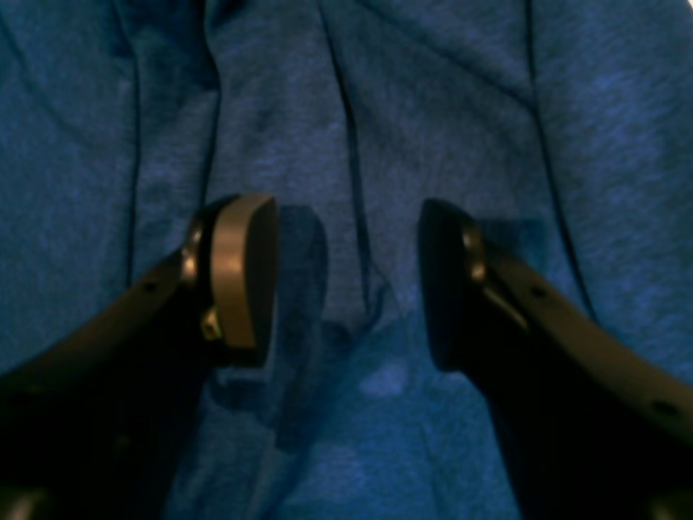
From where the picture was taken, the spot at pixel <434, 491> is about 15.3 centimetres away.
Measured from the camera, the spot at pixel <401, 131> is 13.0 centimetres away.
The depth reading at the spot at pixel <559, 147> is 11.2 centimetres.
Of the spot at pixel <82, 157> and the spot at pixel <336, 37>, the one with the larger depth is the spot at pixel <82, 157>.
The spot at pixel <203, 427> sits 16.5 centimetres from the camera.
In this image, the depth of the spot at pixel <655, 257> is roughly 11.4 centimetres.
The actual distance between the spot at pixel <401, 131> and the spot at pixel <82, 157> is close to 13.0 centimetres.
